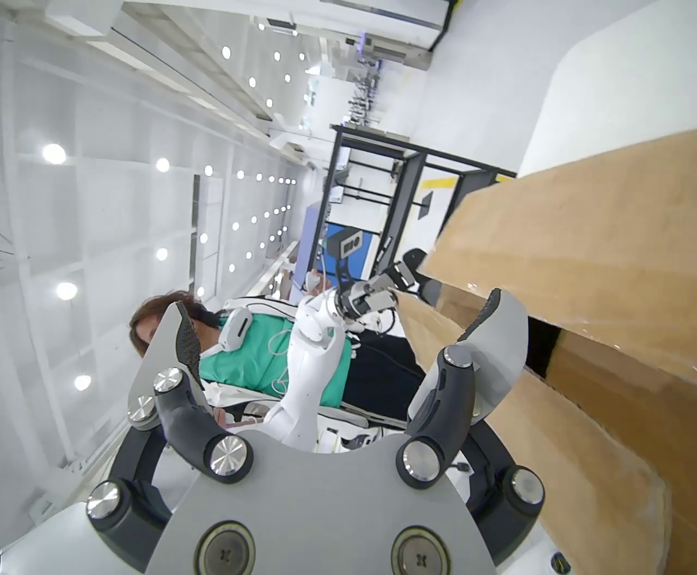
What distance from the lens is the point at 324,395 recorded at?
33.44 inches

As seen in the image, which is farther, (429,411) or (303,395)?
(303,395)

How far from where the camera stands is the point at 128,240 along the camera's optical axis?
124.08 inches

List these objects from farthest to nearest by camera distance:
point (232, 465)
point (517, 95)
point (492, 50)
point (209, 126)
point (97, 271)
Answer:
point (209, 126)
point (97, 271)
point (492, 50)
point (517, 95)
point (232, 465)

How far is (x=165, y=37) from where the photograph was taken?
3133mm

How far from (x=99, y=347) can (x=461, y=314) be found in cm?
406.3

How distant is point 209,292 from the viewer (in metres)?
4.891

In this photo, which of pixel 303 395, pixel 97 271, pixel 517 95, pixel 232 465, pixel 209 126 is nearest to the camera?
pixel 232 465

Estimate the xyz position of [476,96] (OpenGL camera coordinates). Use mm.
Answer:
(1165, 1598, -2135)

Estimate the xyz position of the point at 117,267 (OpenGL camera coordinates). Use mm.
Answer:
(-2686, 188, -3070)

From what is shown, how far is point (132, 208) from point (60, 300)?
1301mm

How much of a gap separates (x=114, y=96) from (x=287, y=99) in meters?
3.210

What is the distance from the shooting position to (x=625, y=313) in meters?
0.125

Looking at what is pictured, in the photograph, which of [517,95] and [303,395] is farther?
[517,95]

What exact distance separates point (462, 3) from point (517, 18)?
71.19 inches

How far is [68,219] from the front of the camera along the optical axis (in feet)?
7.917

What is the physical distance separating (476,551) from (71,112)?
3.778m

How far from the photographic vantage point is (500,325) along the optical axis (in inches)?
3.50

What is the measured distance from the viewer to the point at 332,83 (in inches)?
180.58

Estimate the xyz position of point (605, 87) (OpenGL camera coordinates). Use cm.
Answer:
(35.6, 26.2, -30.8)

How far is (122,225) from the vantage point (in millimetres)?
3036

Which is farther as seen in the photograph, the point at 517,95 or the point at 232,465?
the point at 517,95

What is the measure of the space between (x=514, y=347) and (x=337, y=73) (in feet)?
19.338
